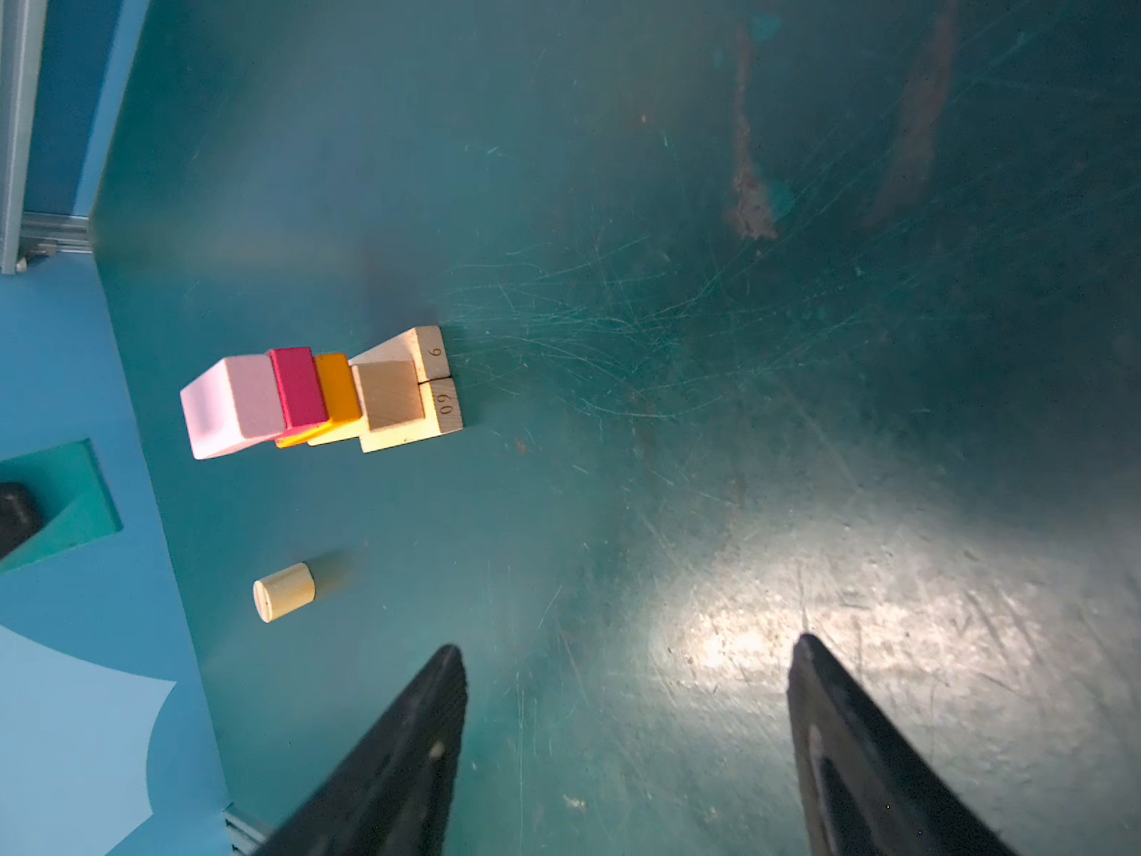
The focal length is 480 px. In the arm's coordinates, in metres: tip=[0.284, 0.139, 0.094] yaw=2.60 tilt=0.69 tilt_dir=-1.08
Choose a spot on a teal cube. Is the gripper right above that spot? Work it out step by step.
Teal cube: at (52, 505)
Going straight down, the gripper lands at: (753, 524)
Gap right in the picture ~ -0.175 m
Gap up in the picture ~ 0.011 m
Picture right, in the arm's axes = (cos(yaw), sin(yaw)) = (cos(2.60), sin(2.60)) = (-0.857, 0.516)
Picture up, in the arm's axes = (-sin(yaw), cos(yaw)) = (-0.516, -0.857)
Move = gap right * picture right + gap up * picture up = -0.175 * (-0.857, 0.516) + 0.011 * (-0.516, -0.857) = (0.144, -0.100) m
Target = tip + move = (0.284, 0.139) + (0.144, -0.100) = (0.428, 0.039) m
Length of the move = sqrt(0.144**2 + (-0.100)**2) = 0.175 m
Lined up (within 0.02 m)? 0.175 >= 0.02, so no
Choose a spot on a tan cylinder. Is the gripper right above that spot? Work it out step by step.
Tan cylinder: at (284, 590)
Going straight down, the gripper lands at: (753, 524)
Gap right in the picture ~ -0.339 m
Gap up in the picture ~ -0.116 m
Picture right, in the arm's axes = (cos(yaw), sin(yaw)) = (cos(2.60), sin(2.60)) = (-0.857, 0.516)
Picture up, in the arm's axes = (-sin(yaw), cos(yaw)) = (-0.516, -0.857)
Move = gap right * picture right + gap up * picture up = -0.339 * (-0.857, 0.516) + (-0.116) * (-0.516, -0.857) = (0.350, -0.076) m
Target = tip + move = (0.284, 0.139) + (0.350, -0.076) = (0.634, 0.063) m
Length of the move = sqrt(0.350**2 + (-0.076)**2) = 0.358 m
Lined up (within 0.02 m)? 0.358 >= 0.02, so no
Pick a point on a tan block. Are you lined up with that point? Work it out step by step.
Tan block: at (388, 396)
Going straight down, the gripper lands at: (753, 524)
Gap right in the picture ~ -0.160 m
Gap up in the picture ~ 0.033 m
Picture right, in the arm's axes = (cos(yaw), sin(yaw)) = (cos(2.60), sin(2.60)) = (-0.857, 0.516)
Picture up, in the arm's axes = (-sin(yaw), cos(yaw)) = (-0.516, -0.857)
Move = gap right * picture right + gap up * picture up = -0.160 * (-0.857, 0.516) + 0.033 * (-0.516, -0.857) = (0.120, -0.111) m
Target = tip + move = (0.284, 0.139) + (0.120, -0.111) = (0.404, 0.028) m
Length of the move = sqrt(0.120**2 + (-0.111)**2) = 0.163 m
Lined up (within 0.02 m)? 0.163 >= 0.02, so no
